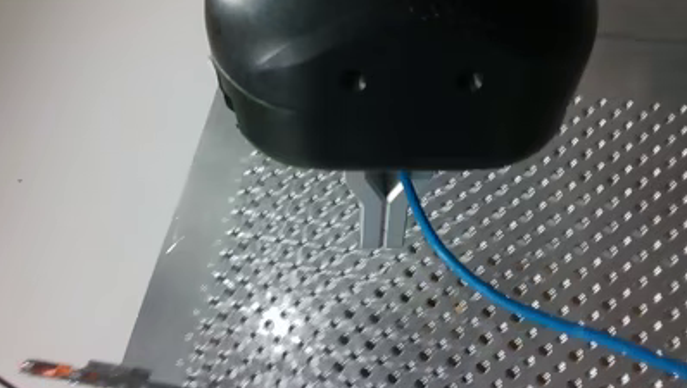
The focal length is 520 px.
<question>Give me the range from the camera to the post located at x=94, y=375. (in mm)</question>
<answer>About 250 millimeters</answer>
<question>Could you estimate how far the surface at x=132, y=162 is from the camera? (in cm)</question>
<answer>About 49.8 centimeters</answer>
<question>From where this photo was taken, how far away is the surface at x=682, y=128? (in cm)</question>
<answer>About 41.2 centimeters</answer>
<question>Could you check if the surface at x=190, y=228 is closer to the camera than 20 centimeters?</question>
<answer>No</answer>
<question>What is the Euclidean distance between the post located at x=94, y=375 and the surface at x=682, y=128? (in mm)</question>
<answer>About 439 millimeters</answer>
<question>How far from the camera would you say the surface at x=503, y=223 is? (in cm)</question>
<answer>About 40.5 centimeters</answer>
